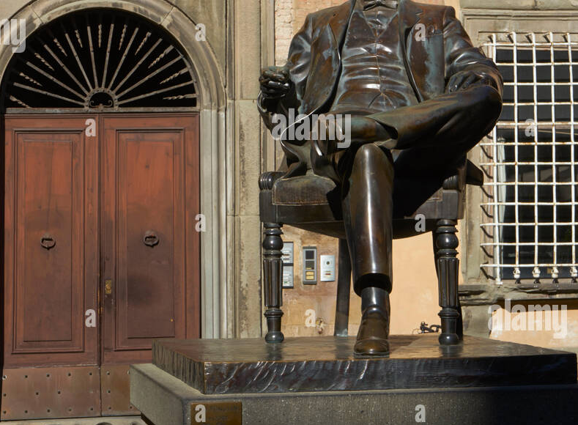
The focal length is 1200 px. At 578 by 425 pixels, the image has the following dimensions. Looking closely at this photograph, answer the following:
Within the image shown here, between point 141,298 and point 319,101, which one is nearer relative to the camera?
point 319,101

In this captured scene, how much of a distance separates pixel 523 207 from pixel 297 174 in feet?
16.5

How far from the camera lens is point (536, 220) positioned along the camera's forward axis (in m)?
9.51

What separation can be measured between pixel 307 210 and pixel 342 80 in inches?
21.8

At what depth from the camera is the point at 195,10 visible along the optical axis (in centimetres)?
915

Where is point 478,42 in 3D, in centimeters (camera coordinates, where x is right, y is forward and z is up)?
(149, 937, 134)

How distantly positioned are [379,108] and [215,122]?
459 cm

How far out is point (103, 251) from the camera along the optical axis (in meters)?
9.24

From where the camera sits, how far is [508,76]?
9.48 m

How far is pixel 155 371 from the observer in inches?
193

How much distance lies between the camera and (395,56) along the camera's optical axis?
4857mm

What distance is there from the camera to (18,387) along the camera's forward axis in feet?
29.8

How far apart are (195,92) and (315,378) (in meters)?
5.62

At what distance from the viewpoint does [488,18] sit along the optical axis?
940 cm

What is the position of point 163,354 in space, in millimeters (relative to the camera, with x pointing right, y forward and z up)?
(-506, 4890, -572)

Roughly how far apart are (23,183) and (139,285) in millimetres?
1173

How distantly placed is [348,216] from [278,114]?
756 mm

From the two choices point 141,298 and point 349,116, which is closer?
point 349,116

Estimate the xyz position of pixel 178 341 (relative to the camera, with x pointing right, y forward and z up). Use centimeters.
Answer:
(-47, 514, -55)

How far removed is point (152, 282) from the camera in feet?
30.5

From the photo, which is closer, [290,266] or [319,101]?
[319,101]
